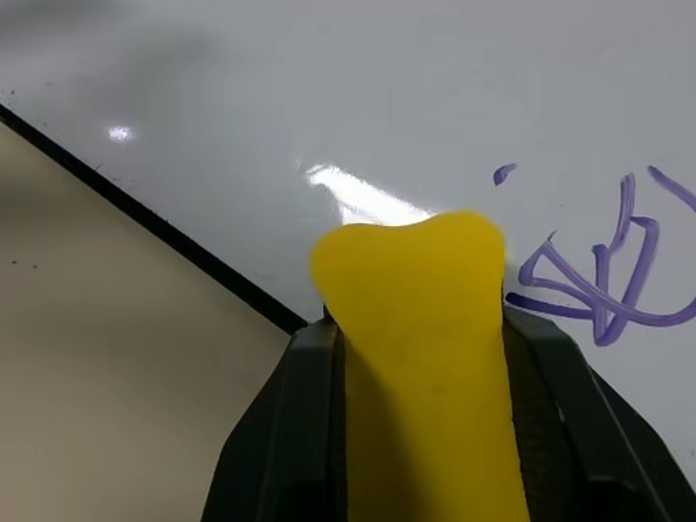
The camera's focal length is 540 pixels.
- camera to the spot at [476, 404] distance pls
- Roughly 0.08 metres from the viewpoint.
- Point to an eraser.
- [428, 408]
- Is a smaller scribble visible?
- Yes
